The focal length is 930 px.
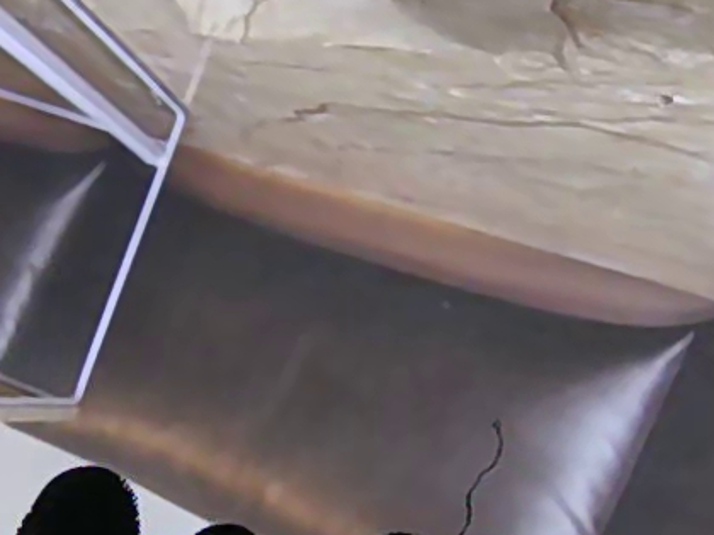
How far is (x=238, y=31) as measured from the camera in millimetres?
291

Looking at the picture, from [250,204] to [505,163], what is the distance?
0.24 m

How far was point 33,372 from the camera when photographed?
59.8 centimetres

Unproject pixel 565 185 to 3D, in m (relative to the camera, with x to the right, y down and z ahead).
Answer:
(0.081, -0.031, 0.395)

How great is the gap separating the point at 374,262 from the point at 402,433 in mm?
105

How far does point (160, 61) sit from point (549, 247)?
0.23 meters

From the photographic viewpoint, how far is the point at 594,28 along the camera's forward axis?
0.24 metres

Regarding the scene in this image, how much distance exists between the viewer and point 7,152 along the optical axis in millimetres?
672

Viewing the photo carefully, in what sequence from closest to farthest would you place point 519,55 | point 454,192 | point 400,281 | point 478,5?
1. point 478,5
2. point 519,55
3. point 454,192
4. point 400,281

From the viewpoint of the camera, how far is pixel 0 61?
56.3 cm

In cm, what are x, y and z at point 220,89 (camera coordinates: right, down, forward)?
(-6.5, -8.1, 43.8)

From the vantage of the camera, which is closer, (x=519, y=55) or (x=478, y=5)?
(x=478, y=5)

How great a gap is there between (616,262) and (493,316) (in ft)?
0.23

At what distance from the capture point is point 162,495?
544 millimetres

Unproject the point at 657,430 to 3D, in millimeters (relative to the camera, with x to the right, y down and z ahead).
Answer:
(150, 85, 493)

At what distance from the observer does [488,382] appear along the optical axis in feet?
1.71

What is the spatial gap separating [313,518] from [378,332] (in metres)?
0.11

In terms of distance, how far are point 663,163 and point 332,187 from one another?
27.3 cm

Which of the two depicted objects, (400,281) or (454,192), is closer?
(454,192)

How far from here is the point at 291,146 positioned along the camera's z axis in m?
0.51

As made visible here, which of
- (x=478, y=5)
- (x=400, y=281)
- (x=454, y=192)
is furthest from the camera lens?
(x=400, y=281)

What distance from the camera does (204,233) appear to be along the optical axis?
60.0cm
